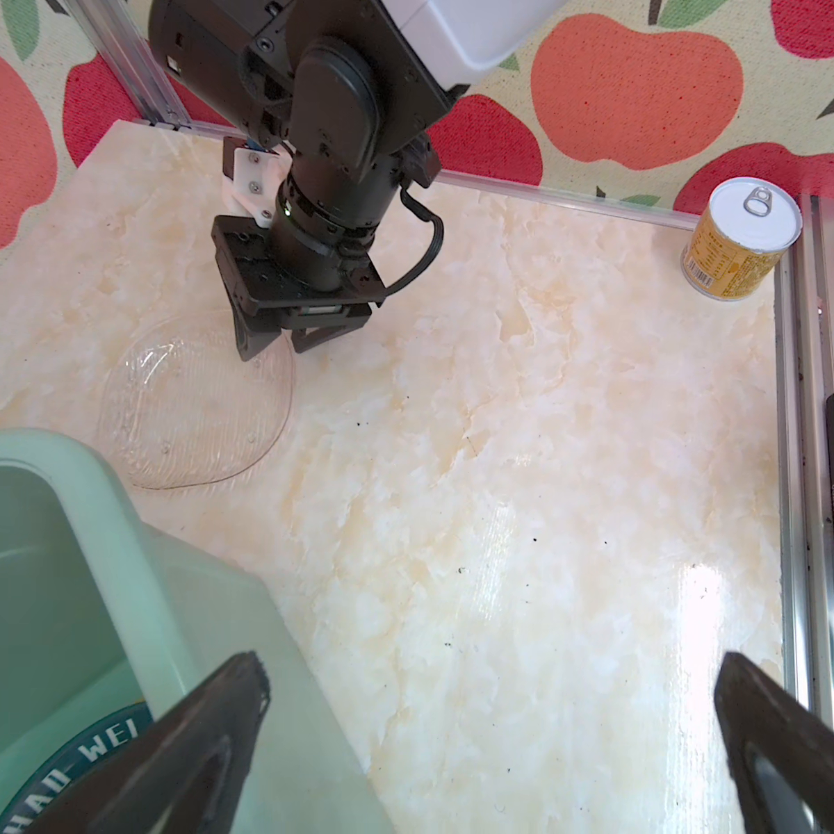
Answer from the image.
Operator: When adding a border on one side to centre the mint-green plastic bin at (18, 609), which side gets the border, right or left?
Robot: left
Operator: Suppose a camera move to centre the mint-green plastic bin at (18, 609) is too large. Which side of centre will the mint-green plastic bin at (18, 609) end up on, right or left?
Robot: right
